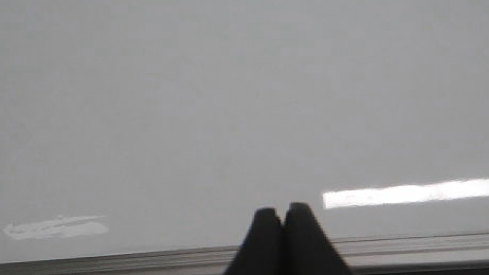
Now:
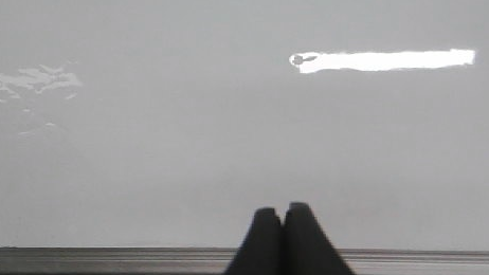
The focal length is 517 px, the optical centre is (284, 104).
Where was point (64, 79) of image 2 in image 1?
[59, 82]
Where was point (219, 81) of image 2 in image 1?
[213, 70]
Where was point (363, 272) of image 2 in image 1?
[375, 263]
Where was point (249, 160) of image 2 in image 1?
[244, 146]
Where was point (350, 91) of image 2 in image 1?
[346, 68]
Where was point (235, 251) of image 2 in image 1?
[230, 250]
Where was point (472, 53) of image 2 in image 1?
[466, 20]
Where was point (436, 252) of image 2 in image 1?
[457, 233]
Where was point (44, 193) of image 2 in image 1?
[28, 200]
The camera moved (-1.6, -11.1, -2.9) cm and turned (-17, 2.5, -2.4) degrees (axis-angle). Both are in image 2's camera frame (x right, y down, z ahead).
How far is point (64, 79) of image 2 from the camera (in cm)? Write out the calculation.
In image 1: (59, 82)
Lens distortion: small
Corrected for the turn = (59, 82) rotated by (17, -2.5, 2.4) degrees = (21, -92)
Shift in y = -92 − 79 = -171 px
Pixels from centre = -92 − 104 = -196 px
Depth = (focal length × move down − pixels from centre × move ahead) ÷ shift = (517 × (-11.1) − (-196) × (-2.9)) ÷ (-171) = (-5738.7 − 568.4) ÷ (-171) = -6307.1 ÷ (-171) = 36.9 cm
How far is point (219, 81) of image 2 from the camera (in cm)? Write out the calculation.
In image 1: (213, 70)
Lens distortion: small
Corrected for the turn = (213, 70) rotated by (17, -2.5, 2.4) degrees = (189, -97)
Shift in y = -97 − 81 = -178 px
Pixels from centre = -97 − 104 = -201 px
Depth = (focal length × move down − pixels from centre × move ahead) ÷ shift = (517 × (-11.1) − (-201) × (-2.9)) ÷ (-178) = (-5738.7 − 582.9) ÷ (-178) = -6321.6 ÷ (-178) = 35.5 cm
